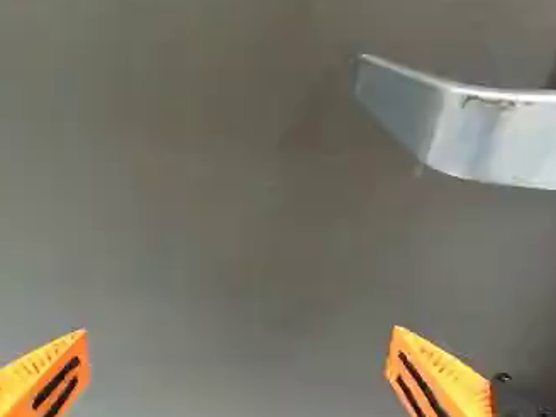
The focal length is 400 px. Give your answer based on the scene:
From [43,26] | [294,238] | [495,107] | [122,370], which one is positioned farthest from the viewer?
[122,370]

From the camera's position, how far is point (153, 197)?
194 millimetres

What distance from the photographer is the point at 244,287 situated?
0.224 metres

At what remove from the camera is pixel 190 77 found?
166 mm

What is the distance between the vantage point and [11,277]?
225 millimetres

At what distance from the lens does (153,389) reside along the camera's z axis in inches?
10.96

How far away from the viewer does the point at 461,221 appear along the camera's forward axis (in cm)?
19.9

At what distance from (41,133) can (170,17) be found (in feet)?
0.265

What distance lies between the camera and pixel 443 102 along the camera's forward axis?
111 millimetres

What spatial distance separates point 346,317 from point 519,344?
9.9 centimetres

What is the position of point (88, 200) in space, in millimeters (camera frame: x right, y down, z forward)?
(-96, -4, 196)

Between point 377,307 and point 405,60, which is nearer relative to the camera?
point 405,60

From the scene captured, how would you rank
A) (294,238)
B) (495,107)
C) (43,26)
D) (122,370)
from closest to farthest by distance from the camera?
(495,107), (43,26), (294,238), (122,370)

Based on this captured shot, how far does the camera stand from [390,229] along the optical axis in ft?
0.662

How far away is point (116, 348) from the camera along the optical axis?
256mm

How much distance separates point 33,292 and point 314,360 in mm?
183

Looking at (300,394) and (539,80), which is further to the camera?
(300,394)

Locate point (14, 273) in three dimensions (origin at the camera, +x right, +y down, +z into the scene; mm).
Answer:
(-159, 39, 224)

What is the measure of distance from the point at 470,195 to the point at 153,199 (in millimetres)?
146

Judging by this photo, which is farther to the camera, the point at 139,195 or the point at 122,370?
the point at 122,370

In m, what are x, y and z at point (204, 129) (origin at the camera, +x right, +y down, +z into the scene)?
(-0.033, -0.034, 0.177)

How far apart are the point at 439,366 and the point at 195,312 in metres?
0.138

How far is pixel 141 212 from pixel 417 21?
0.142 meters
